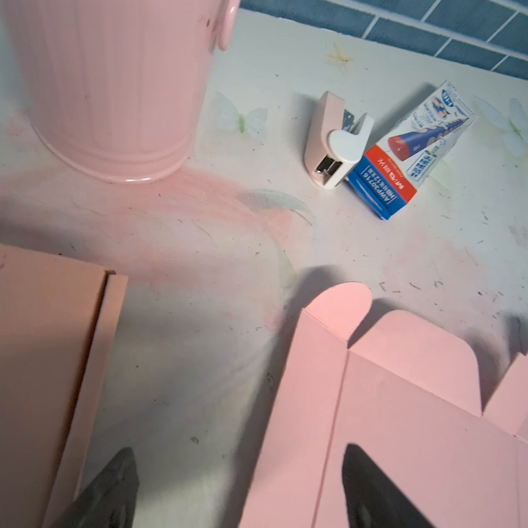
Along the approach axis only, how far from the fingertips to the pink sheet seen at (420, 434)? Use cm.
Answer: roughly 6.3 centimetres
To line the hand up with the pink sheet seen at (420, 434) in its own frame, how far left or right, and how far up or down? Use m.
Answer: right: 0.116 metres, down: 0.070 metres
